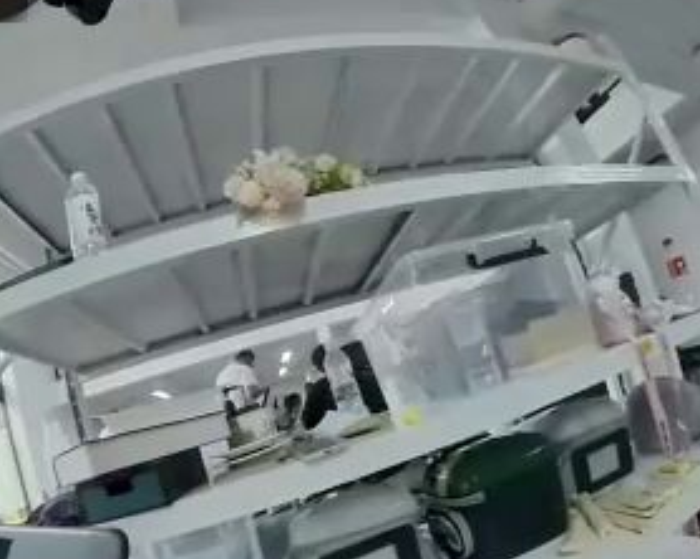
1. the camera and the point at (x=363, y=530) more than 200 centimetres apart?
No
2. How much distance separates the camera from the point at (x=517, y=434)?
83.5 centimetres
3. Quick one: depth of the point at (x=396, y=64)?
99.0 centimetres
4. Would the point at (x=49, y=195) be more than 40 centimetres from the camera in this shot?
Yes
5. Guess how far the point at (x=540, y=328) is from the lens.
75.1 centimetres
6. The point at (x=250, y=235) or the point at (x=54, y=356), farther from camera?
The point at (x=54, y=356)
